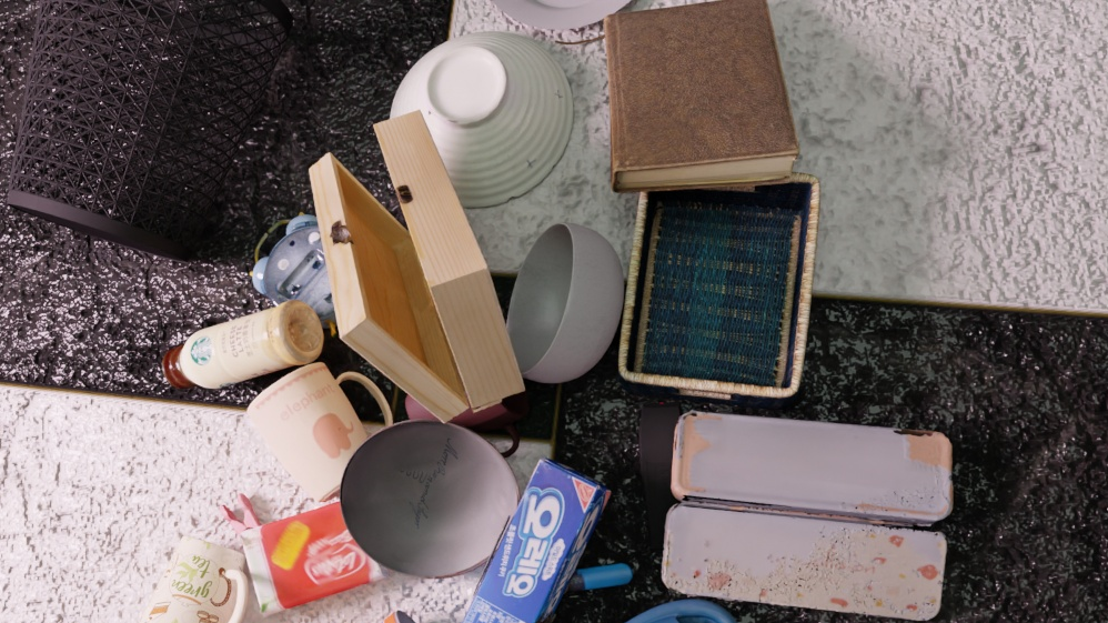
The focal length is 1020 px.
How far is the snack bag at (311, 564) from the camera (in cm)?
89.0
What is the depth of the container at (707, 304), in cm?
84.9
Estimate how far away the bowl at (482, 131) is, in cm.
92.7
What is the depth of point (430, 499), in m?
0.835
